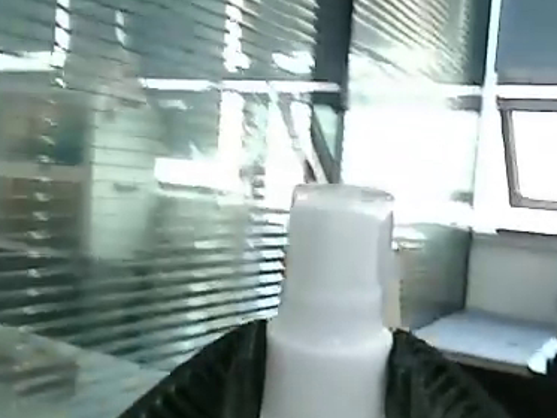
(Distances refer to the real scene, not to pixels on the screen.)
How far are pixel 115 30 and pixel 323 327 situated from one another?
77.1cm

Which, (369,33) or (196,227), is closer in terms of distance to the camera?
(196,227)

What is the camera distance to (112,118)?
2.743 feet

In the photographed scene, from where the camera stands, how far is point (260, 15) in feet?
3.346

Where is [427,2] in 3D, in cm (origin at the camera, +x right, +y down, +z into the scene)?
(31.8, -43.9, 144.1)

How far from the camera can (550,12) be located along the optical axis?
5.473 ft

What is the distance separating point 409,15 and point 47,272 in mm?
924

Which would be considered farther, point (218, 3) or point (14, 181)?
point (218, 3)

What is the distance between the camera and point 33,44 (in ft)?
2.480

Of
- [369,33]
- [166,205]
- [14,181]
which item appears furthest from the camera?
[369,33]

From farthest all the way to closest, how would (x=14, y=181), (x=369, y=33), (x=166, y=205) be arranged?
(x=369, y=33), (x=166, y=205), (x=14, y=181)

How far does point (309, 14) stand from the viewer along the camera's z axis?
111.2cm

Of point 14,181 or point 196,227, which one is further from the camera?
point 196,227

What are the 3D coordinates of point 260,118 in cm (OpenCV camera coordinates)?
(-2.6, -13.5, 103.1)

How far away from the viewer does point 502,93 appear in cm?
172.2

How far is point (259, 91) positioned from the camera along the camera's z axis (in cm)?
102.6

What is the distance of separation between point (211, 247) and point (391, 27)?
635 mm

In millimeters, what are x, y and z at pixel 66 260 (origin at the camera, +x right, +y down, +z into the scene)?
(-239, 60, 797)

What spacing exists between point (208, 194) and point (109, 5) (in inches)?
10.57

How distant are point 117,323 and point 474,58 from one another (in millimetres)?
1163

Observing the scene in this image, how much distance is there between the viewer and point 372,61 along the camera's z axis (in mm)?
1284

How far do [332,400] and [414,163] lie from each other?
1.354 meters

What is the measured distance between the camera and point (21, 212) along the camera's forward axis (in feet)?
2.474
